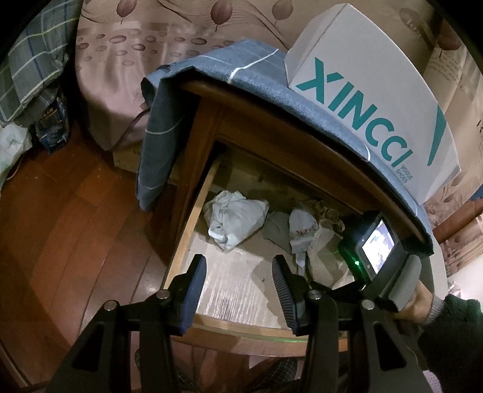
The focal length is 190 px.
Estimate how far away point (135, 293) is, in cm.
38.9
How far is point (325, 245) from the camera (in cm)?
28.6
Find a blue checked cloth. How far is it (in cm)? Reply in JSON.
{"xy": [252, 66], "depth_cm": 14.1}
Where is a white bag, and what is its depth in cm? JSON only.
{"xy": [232, 217], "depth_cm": 26.8}
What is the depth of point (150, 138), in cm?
17.0
